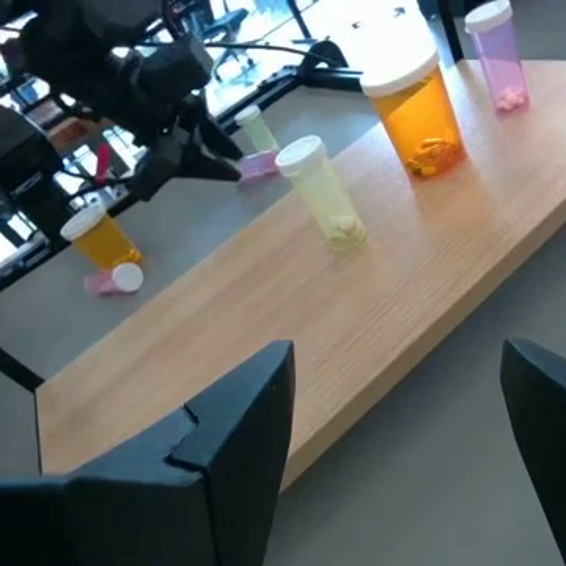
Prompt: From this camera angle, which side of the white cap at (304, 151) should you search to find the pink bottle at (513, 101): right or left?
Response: right

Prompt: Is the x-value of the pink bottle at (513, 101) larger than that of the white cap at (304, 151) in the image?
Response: yes

